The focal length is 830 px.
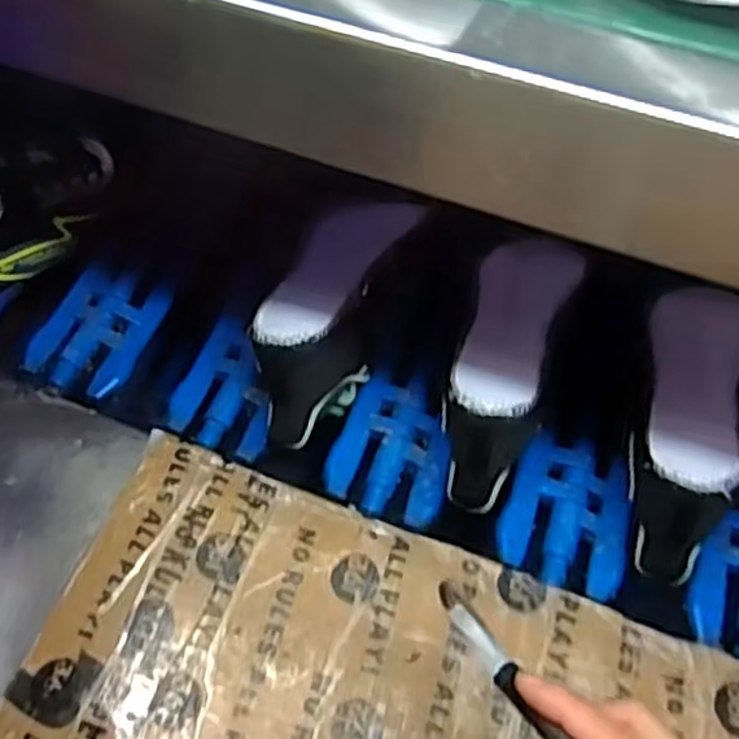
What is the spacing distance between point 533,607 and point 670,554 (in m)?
0.10

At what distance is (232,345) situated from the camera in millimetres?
721

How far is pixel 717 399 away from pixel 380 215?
0.30m

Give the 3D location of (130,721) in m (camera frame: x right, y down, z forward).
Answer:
(-0.153, 0.220, 0.534)

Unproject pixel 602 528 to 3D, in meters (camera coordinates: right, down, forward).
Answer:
(0.175, 0.118, 0.668)

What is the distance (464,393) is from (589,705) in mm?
231

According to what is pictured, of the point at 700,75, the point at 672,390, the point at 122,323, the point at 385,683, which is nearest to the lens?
the point at 700,75

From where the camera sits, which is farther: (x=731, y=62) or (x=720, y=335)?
(x=720, y=335)

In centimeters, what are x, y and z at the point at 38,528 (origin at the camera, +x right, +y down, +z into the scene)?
(-23.7, 11.1, 58.4)

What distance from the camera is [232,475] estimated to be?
0.62 metres

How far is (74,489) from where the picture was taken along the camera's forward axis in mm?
595

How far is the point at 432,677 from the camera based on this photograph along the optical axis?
55.9cm

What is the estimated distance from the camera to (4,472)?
59.9 cm

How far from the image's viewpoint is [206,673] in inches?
21.72

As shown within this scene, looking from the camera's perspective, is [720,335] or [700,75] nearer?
[700,75]

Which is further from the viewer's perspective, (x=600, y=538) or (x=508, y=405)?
(x=600, y=538)

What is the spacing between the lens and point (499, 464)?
0.63m

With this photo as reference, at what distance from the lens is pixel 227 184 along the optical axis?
2.443 ft

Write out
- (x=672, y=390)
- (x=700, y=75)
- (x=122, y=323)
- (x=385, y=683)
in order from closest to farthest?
(x=700, y=75)
(x=385, y=683)
(x=672, y=390)
(x=122, y=323)

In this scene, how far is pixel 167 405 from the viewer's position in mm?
687

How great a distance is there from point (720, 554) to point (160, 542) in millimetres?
410

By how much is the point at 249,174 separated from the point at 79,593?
38.5 cm

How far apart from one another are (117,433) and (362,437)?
0.20 meters
